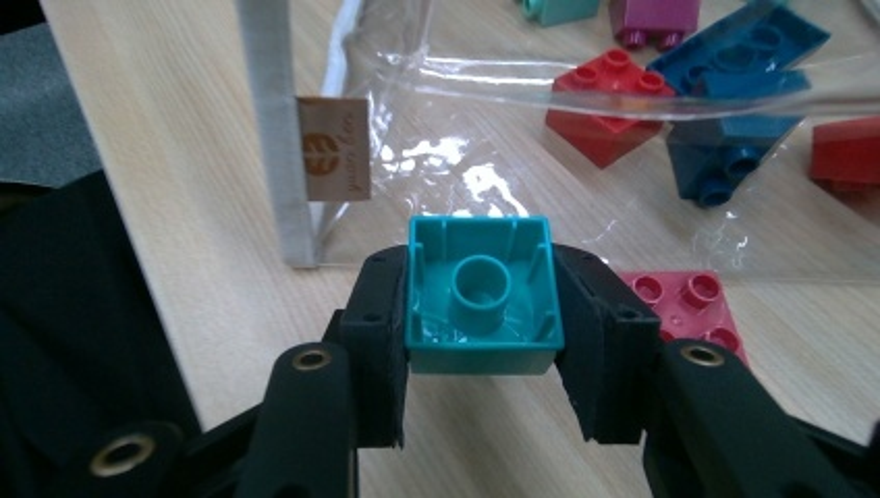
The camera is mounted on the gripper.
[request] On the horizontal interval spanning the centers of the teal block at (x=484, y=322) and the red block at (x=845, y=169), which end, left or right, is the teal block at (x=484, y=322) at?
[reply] Left
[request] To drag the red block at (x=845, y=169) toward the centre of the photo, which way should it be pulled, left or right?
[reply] Left
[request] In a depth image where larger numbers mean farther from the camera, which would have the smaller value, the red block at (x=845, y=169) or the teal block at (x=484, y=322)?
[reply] The teal block
